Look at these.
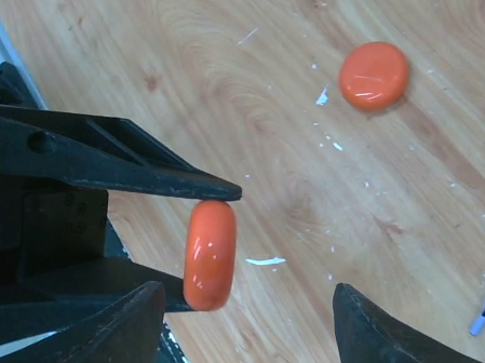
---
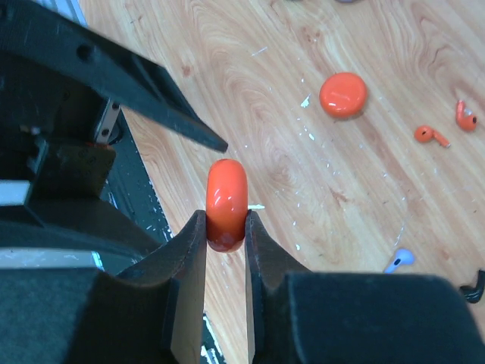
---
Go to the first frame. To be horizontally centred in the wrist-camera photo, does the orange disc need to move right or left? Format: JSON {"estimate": "left"}
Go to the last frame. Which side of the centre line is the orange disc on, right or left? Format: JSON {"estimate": "right"}
